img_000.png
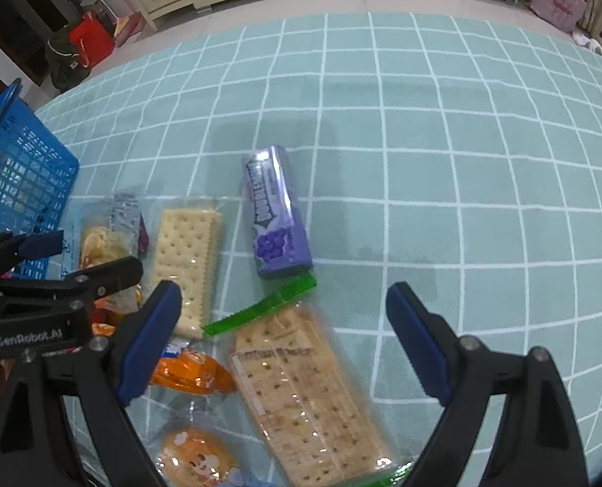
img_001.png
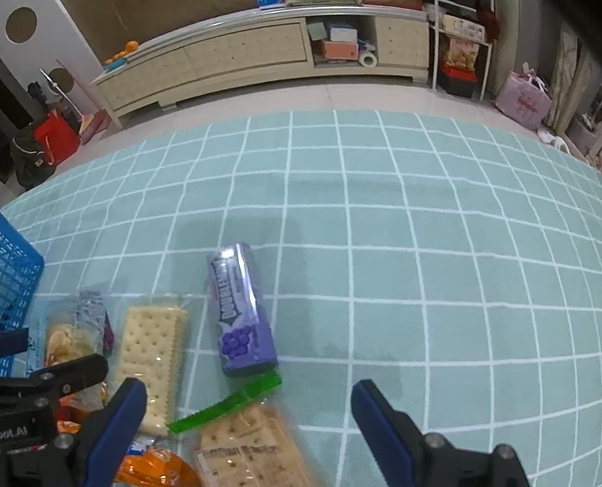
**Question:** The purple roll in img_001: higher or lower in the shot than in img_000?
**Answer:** Lower.

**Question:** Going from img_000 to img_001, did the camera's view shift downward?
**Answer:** No.

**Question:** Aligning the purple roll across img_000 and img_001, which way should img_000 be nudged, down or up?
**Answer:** Down.

